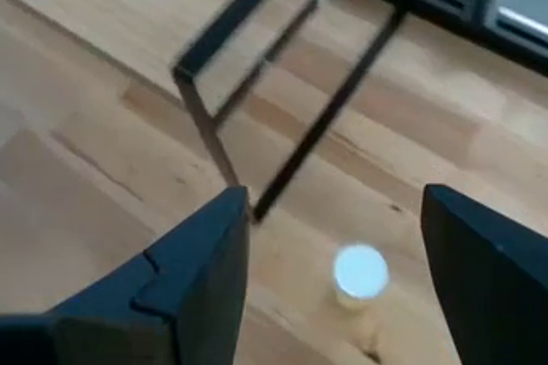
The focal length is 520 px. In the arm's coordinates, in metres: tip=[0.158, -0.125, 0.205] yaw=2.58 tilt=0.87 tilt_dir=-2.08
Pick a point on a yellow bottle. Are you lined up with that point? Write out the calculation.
Yellow bottle: pixel (360, 280)
Where the gripper would land if it went straight down: (339, 335)
Error right in the image ≈ 0.011 m
Error up in the image ≈ 0.018 m
Image right, in the arm's axes = (cos(yaw), sin(yaw)) = (cos(2.58), sin(2.58)) = (-0.846, 0.533)
Image up, in the arm's axes = (-sin(yaw), cos(yaw)) = (-0.533, -0.846)
Move = error right * image right + error up * image up = 0.011 * (-0.846, 0.533) + 0.018 * (-0.533, -0.846) = (-0.019, -0.009) m
Target = tip + move = (0.158, -0.125) + (-0.019, -0.009) = (0.139, -0.134) m
Length of the move = sqrt((-0.019)^2 + (-0.009)^2) = 0.021 m
Lined up (within 0.02 m)? 0.021 >= 0.02, so no
